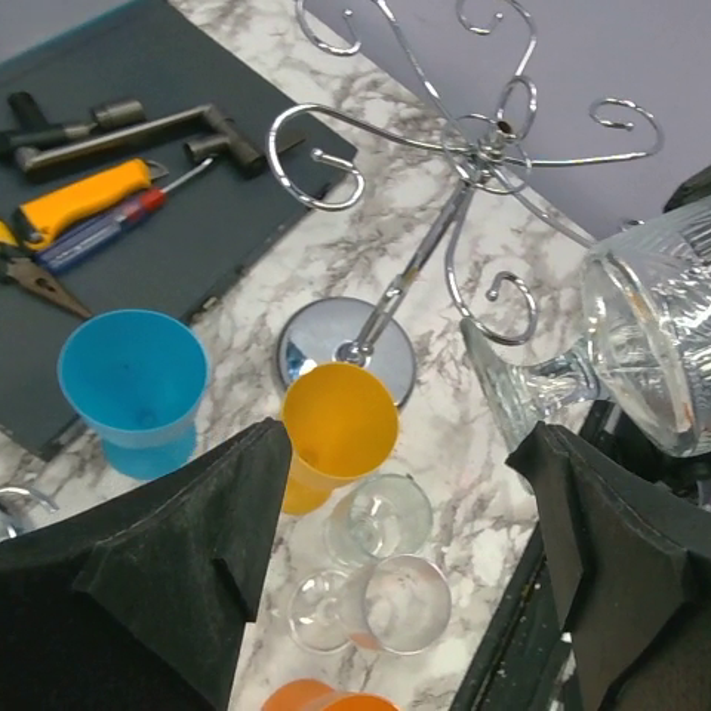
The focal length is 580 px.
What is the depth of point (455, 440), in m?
0.615
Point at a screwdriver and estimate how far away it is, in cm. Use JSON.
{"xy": [101, 230], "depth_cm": 49.7}
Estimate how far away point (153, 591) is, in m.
0.078
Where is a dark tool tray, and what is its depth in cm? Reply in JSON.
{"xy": [144, 52], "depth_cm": 60.6}
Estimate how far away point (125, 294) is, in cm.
50.0
